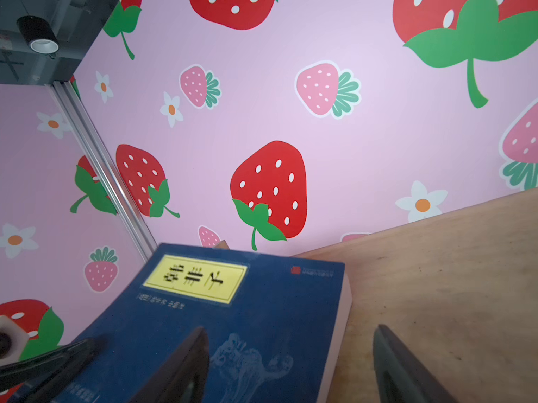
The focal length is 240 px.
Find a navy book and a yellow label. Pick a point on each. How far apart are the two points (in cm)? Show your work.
Navy book: at (270, 306), depth ≈ 16.2 cm
Yellow label: at (201, 279), depth ≈ 19.2 cm
Difference across the image ≈ 5.9 cm
Depth difference = 19.2 - 16.2 = 3.0 cm
Total distance = sqrt(difference across the image^2 + depth difference^2) = sqrt(5.9^2 + 3.0^2) = 6.6 cm
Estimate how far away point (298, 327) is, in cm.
14.7
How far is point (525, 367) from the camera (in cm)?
9.0
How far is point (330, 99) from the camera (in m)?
0.345
